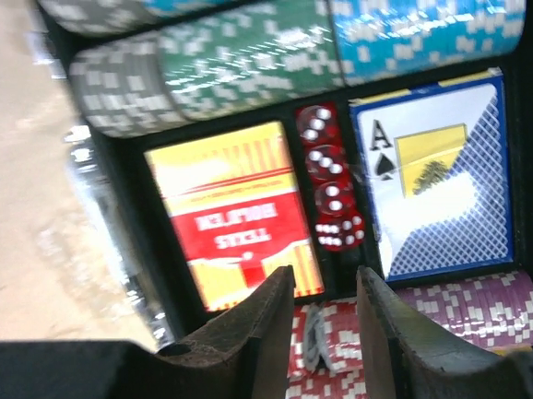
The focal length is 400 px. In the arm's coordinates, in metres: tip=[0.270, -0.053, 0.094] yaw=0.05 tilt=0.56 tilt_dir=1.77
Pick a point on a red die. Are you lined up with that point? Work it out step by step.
Red die: pixel (340, 230)
Going straight down, the gripper lands at: (333, 250)
Gap right in the image: about 0.004 m
Gap up in the image: about 0.011 m
Image right, in the arm's axes = (cos(yaw), sin(yaw)) = (cos(0.05), sin(0.05)) = (0.999, 0.050)
Image up, in the arm's axes = (-sin(yaw), cos(yaw)) = (-0.050, 0.999)
Move = gap right * image right + gap up * image up = 0.004 * (0.999, 0.050) + 0.011 * (-0.050, 0.999) = (0.003, 0.011) m
Target = tip + move = (0.270, -0.053) + (0.003, 0.011) = (0.273, -0.042) m
Distance to move = sqrt(0.003^2 + 0.011^2) = 0.011 m
Lined up (within 0.02 m)? 0.011 < 0.02, so yes
